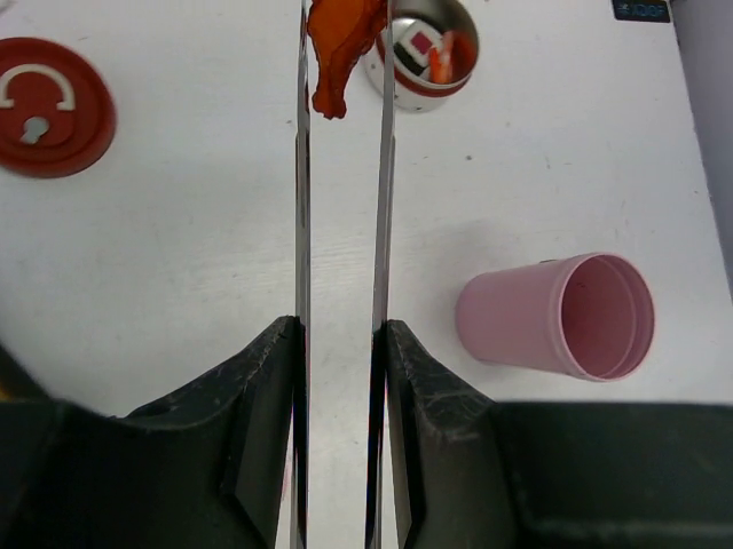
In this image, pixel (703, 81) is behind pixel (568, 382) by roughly 0.132 m.
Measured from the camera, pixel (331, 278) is 0.455 m away.
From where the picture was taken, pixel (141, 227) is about 0.405 m away.
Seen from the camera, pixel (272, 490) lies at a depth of 0.111 m.
